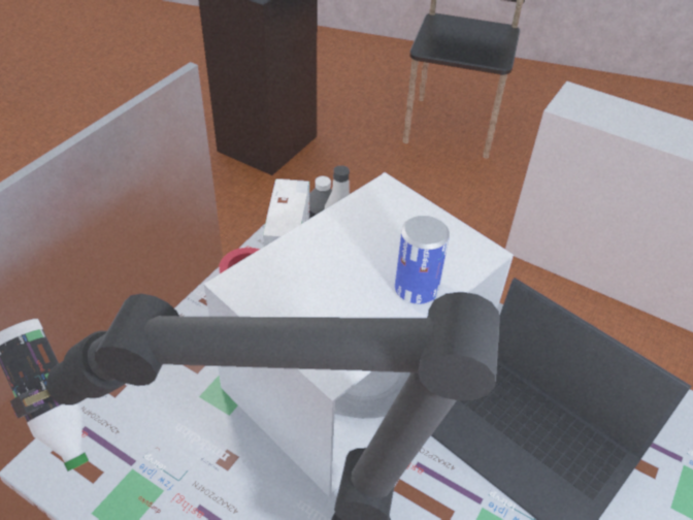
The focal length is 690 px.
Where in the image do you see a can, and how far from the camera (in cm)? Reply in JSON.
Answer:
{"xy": [421, 259], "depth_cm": 93.4}

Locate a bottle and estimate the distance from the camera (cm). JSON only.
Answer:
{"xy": [31, 372], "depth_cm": 90.0}

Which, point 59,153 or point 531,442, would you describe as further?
point 59,153

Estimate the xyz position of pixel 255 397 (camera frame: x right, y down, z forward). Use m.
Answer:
(-0.147, 0.221, 1.104)

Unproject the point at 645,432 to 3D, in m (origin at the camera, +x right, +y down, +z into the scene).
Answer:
(0.475, 0.275, 1.101)

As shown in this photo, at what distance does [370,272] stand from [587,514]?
1.638 feet

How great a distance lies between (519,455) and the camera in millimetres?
1129

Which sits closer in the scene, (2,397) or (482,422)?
(482,422)

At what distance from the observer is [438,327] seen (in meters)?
0.654

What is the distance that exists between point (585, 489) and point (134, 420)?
2.444 ft

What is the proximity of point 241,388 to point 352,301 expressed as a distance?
26.6cm

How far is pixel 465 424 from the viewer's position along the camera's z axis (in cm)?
116.6

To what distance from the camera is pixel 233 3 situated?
2.560m

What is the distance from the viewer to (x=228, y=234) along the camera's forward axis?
278.4 cm

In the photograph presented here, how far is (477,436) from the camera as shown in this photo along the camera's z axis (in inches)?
45.28

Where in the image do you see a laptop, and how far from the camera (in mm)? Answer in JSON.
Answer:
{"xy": [560, 412], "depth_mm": 1188}

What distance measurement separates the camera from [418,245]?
92.0 centimetres

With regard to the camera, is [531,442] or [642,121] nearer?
[531,442]

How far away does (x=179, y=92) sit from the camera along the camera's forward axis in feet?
4.712

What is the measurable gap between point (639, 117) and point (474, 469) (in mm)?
1605
